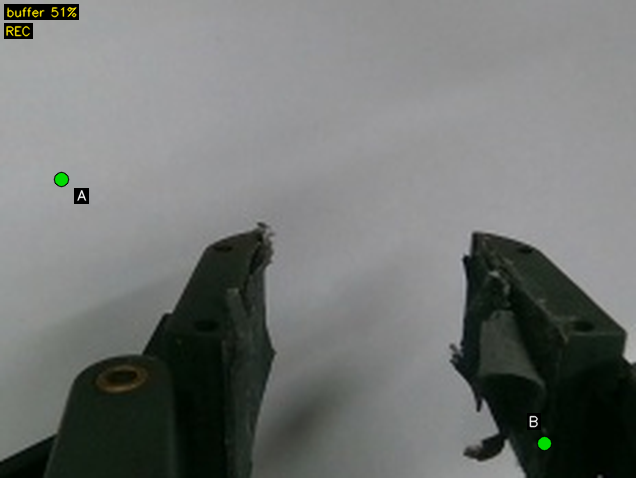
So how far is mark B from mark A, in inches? ~4.9 inches
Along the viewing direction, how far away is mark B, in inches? ~3.0 inches
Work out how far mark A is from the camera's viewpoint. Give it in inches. ~5.9 inches
